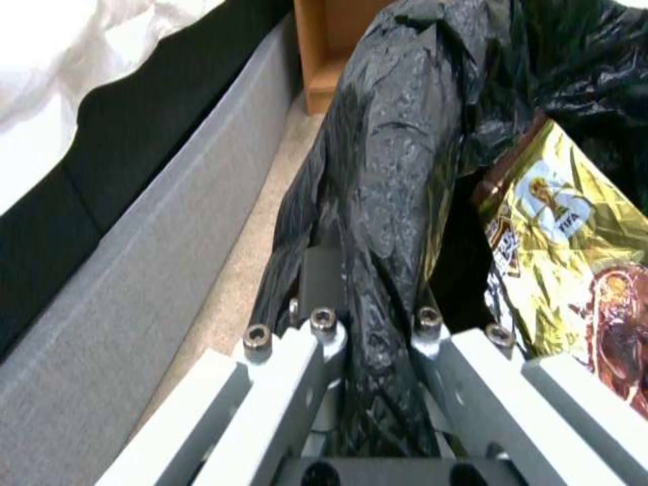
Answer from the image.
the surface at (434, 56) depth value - 121 millimetres
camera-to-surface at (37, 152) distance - 280 millimetres
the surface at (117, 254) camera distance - 419 millimetres
